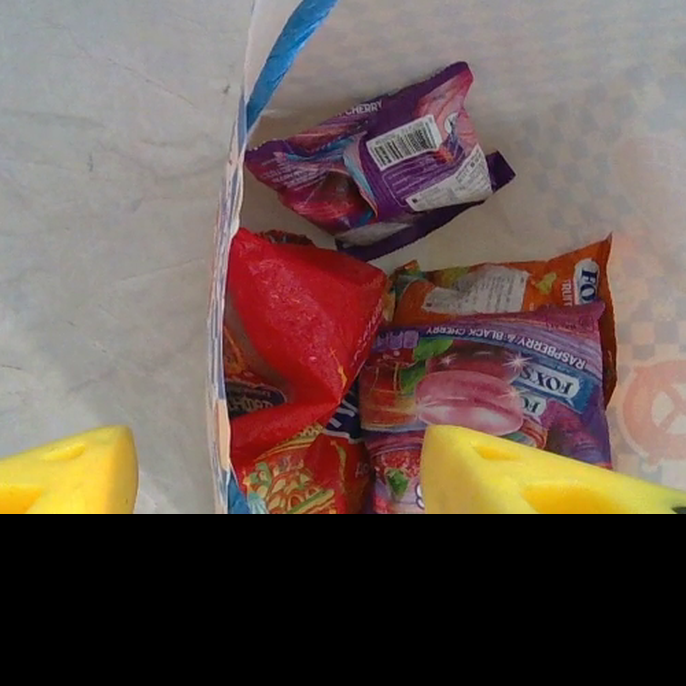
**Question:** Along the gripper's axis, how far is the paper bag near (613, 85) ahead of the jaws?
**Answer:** 0.187 meters

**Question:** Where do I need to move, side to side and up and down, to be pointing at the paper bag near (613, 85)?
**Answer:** 0.156 meters to the right, 0.033 meters up

